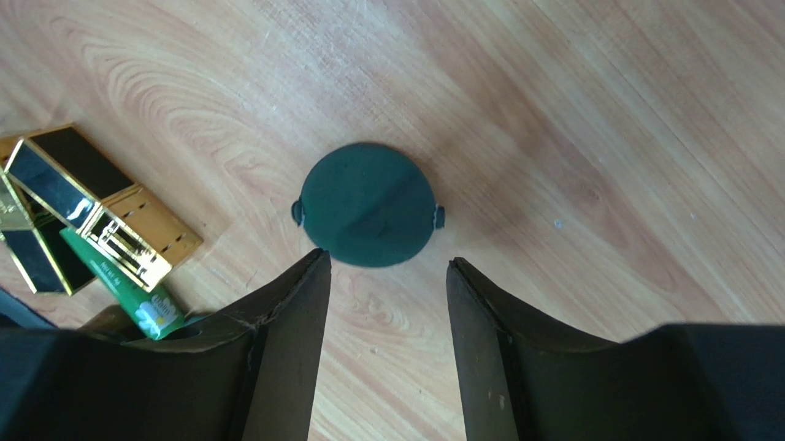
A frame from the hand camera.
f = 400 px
Sweeping your gaze from the left side of the picture, which of the green tube or the dark green round compact would you notice later? the dark green round compact
If you scanned the image starting at its left edge, which would you reach last, the green tube or the dark green round compact? the dark green round compact
